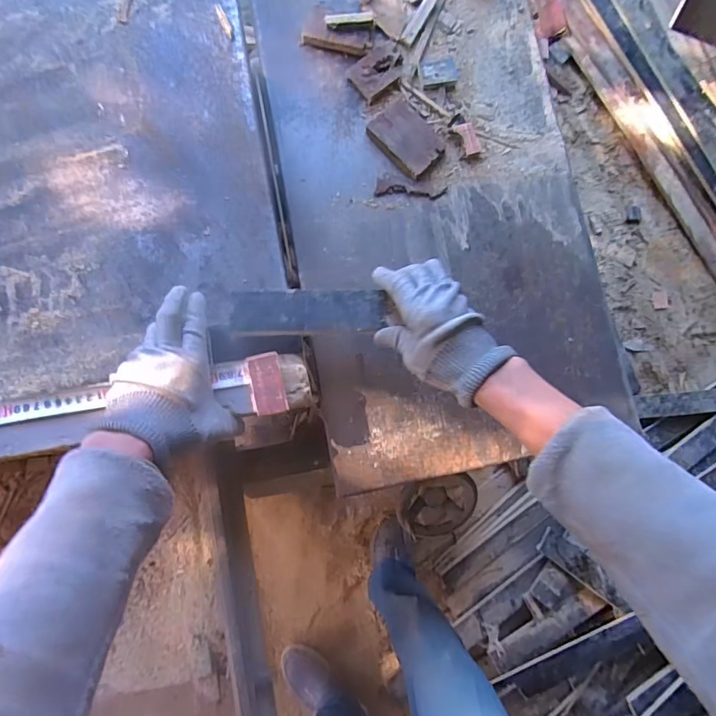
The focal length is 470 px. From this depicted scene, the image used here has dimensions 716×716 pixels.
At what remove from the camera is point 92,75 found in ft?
1.88

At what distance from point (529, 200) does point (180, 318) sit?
0.46 metres

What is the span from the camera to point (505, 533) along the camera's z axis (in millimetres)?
1229

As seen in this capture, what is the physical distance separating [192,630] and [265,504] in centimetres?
49.1

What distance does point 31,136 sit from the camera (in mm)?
555

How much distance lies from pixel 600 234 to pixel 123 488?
1.54 meters

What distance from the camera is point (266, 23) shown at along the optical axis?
0.60m

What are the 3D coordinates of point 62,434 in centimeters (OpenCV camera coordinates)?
(-29.2, 7.5, 46.5)

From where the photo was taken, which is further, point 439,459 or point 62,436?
point 439,459

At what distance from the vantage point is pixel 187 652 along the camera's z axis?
0.57 meters

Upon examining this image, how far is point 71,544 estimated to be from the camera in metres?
0.32

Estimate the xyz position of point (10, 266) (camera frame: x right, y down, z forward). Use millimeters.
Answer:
(-398, -104, 539)

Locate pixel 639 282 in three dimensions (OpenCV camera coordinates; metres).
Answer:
(0.886, -0.237, 1.478)

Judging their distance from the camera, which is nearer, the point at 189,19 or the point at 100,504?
the point at 100,504

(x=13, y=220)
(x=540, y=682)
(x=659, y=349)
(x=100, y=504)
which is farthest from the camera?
(x=659, y=349)

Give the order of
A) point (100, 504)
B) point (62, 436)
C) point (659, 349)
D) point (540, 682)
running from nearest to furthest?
point (100, 504)
point (62, 436)
point (540, 682)
point (659, 349)

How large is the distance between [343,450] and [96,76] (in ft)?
1.78

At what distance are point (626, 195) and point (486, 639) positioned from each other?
1.36 meters

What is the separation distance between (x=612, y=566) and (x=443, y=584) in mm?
952

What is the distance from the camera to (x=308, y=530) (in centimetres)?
105.8

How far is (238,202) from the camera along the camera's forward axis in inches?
22.59

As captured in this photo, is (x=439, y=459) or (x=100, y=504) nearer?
(x=100, y=504)

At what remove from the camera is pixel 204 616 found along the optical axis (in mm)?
561
